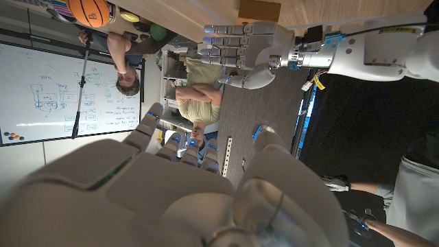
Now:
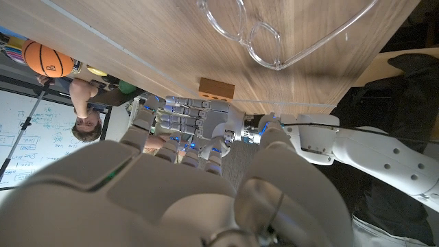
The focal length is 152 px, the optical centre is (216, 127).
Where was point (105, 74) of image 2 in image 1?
[137, 19]
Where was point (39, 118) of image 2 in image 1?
[90, 77]
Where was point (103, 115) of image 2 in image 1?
[139, 71]
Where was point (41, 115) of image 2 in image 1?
[91, 75]
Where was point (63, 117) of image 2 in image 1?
[107, 76]
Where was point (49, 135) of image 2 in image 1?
[100, 92]
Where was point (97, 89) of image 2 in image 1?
[130, 42]
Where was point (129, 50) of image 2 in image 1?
out of view
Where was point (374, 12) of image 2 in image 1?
out of view
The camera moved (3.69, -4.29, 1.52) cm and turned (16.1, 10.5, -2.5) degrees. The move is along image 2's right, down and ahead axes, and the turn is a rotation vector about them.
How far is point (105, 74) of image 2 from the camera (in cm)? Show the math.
In image 1: (137, 19)
Lens distortion: small, but non-square pixels can throw off triangulation
Estimated depth ~ 66.0 cm
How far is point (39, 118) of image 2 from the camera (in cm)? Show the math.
In image 1: (90, 77)
Lens distortion: small, but non-square pixels can throw off triangulation
Estimated depth ~ 144.4 cm
